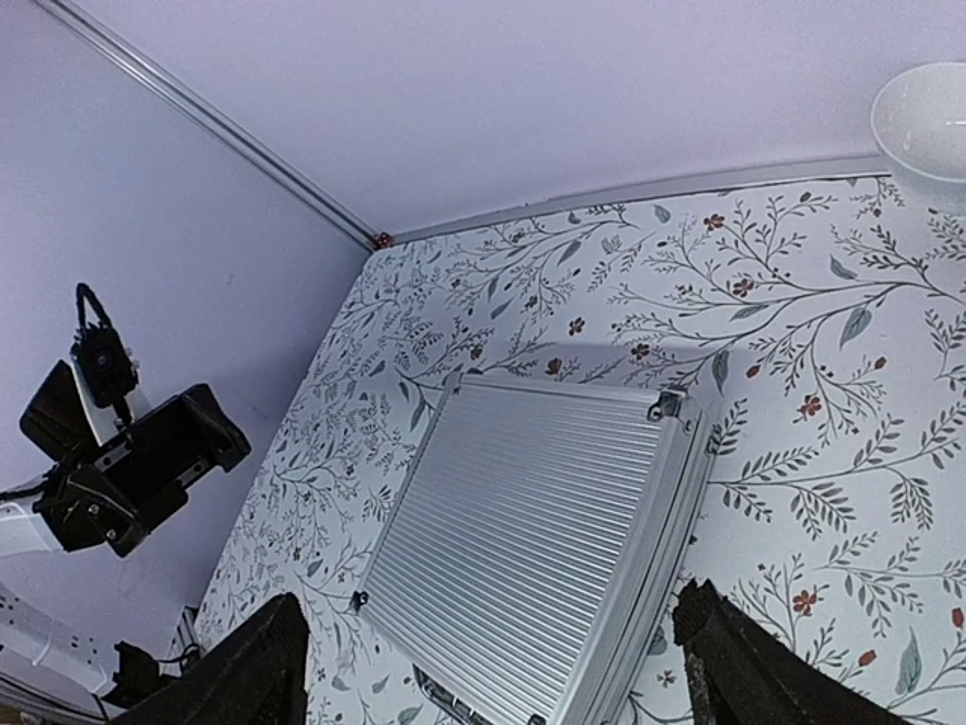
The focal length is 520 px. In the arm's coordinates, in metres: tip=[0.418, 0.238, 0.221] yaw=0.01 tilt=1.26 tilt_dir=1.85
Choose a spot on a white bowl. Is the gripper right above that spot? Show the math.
White bowl: pixel (900, 121)
Spot straight below the gripper: (749, 658)
Error right in the image ≈ 0.227 m
Error up in the image ≈ 0.247 m
Image right, in the arm's axes = (cos(yaw), sin(yaw)) = (cos(0.01), sin(0.01)) = (1.000, 0.010)
Image up, in the arm's axes = (-sin(yaw), cos(yaw)) = (-0.010, 1.000)
Move = error right * image right + error up * image up = 0.227 * (1.000, 0.010) + 0.247 * (-0.010, 1.000) = (0.225, 0.249) m
Goal = tip + move = (0.418, 0.238) + (0.225, 0.249) = (0.643, 0.487) m
Distance to move = sqrt(0.225^2 + 0.249^2) = 0.336 m
Lined up (within 0.02 m)? 0.336 >= 0.02, so no
